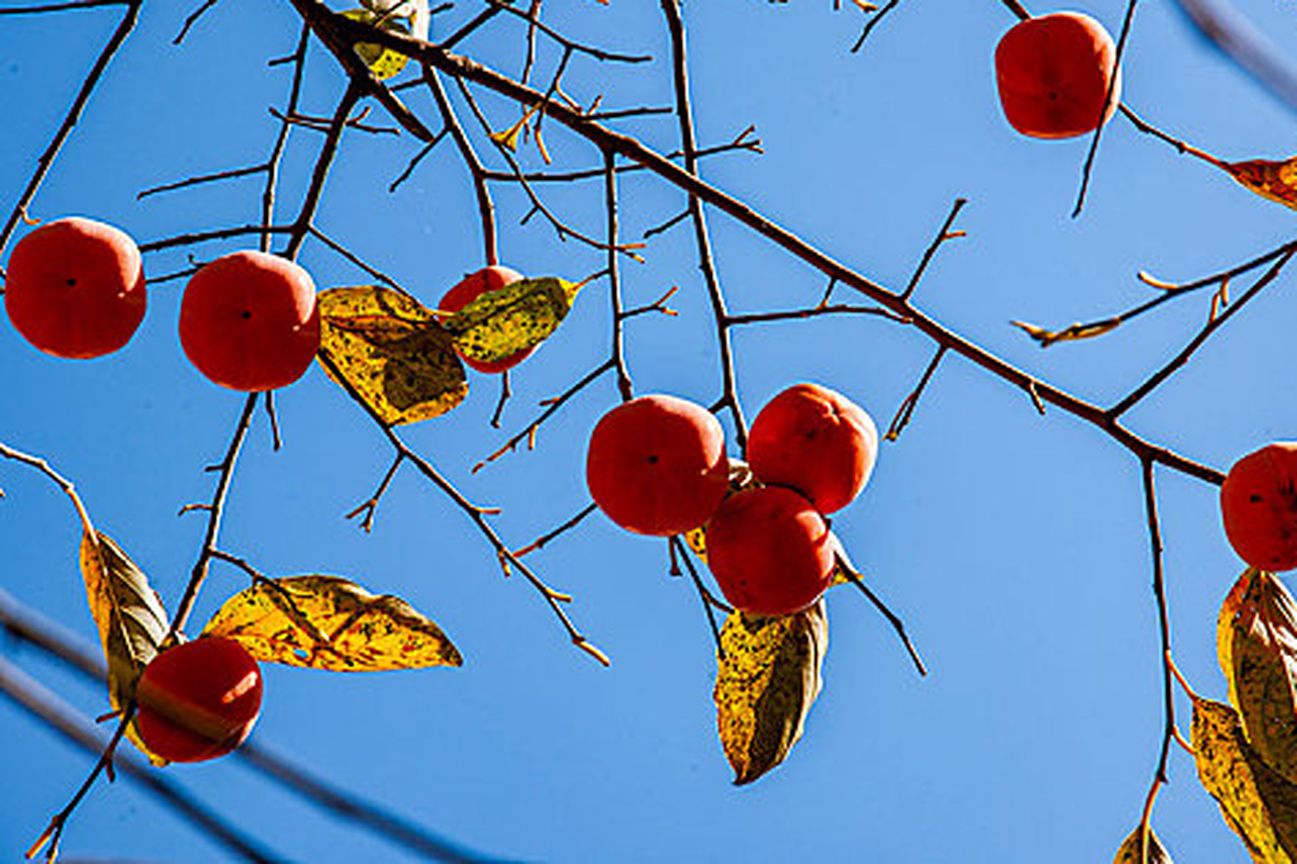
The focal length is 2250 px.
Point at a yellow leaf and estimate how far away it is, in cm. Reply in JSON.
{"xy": [333, 626], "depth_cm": 114.2}
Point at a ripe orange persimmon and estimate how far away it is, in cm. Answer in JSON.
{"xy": [250, 322], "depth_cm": 107.0}
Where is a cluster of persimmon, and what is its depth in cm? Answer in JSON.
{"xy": [755, 517], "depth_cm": 103.3}
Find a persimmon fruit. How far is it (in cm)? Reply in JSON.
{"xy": [659, 464], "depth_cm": 103.8}
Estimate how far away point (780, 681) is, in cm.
113.7
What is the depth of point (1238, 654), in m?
1.152
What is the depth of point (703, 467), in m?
1.049
